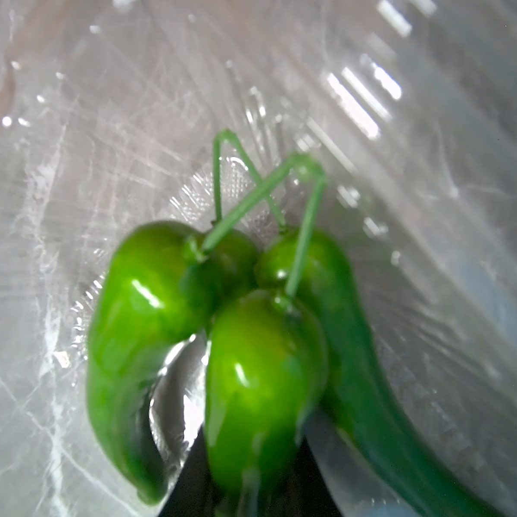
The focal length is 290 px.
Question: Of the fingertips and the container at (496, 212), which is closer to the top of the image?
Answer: The container at (496, 212).

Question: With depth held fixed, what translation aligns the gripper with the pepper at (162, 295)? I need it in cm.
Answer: 2.1 centimetres to the left / 4.9 centimetres up.

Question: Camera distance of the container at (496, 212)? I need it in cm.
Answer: 8.4 centimetres.

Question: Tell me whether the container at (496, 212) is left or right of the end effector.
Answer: Right.

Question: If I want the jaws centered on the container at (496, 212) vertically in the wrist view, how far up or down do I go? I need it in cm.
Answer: 6.0 centimetres up.

